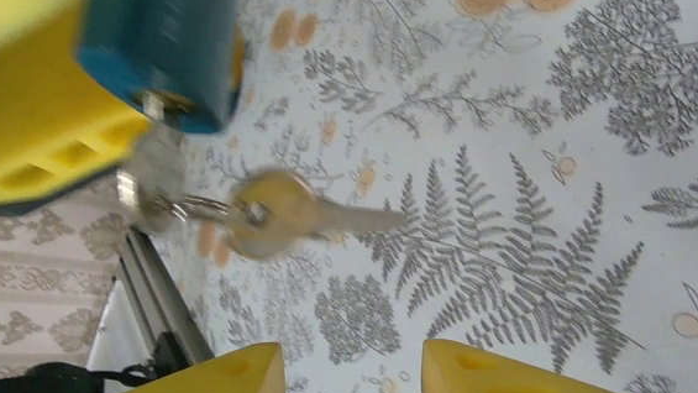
From the camera's view, does the gripper sit left or right of the key at pixel (x=146, y=172)? -> right
camera fixed. does the blue padlock at pixel (x=171, y=3) move left or right to get centred horizontally? -> right
For the gripper to back away from the key at pixel (x=146, y=172), is the correct image-space direction up or down? -> down
